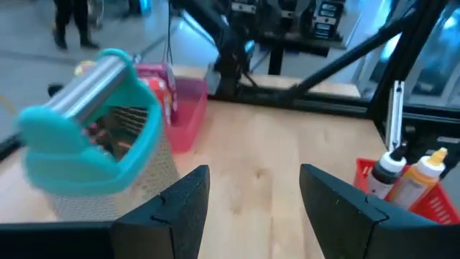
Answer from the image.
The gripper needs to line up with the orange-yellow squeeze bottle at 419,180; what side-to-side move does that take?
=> I'd say 25.0 cm to the right.
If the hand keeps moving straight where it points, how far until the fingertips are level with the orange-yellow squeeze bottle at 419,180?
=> Approx. 18.3 cm.
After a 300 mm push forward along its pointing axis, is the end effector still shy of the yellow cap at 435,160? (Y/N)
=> N
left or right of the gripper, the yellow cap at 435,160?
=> The answer is right.
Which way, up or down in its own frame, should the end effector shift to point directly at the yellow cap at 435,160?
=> Shift down.
